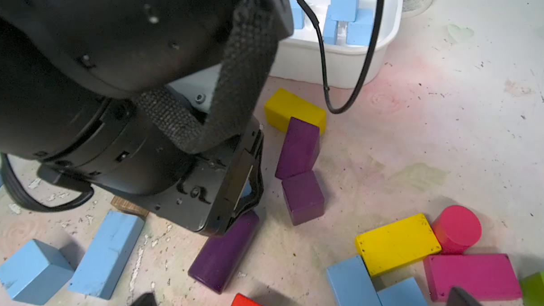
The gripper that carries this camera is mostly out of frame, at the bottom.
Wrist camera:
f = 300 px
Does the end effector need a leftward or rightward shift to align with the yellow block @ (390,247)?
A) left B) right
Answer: B) right
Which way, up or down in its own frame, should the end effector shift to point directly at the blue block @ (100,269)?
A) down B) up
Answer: A) down
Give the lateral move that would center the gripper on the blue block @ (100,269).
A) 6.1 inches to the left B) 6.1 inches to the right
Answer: A) 6.1 inches to the left
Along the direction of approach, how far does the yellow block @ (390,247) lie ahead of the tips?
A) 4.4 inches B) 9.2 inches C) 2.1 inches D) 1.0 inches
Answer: A) 4.4 inches
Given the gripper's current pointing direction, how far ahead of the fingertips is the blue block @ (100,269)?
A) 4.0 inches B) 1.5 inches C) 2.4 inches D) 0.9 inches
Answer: A) 4.0 inches
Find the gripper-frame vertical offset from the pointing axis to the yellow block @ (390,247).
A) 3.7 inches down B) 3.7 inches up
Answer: A) 3.7 inches down
